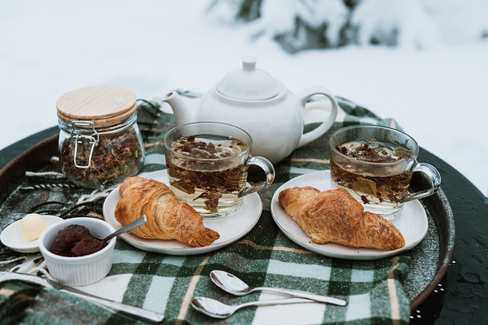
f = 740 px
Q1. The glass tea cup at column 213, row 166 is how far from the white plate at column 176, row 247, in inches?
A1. 3.9

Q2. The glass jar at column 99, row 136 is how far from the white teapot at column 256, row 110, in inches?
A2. 8.0

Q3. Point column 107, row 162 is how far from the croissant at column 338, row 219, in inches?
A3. 12.3

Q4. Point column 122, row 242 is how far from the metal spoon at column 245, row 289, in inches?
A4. 6.4

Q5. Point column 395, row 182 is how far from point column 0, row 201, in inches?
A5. 19.1

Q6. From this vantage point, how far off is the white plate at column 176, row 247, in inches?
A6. 32.6

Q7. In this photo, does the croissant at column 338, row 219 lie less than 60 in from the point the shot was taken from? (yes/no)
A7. yes

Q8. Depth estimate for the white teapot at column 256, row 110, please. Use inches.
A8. 37.7

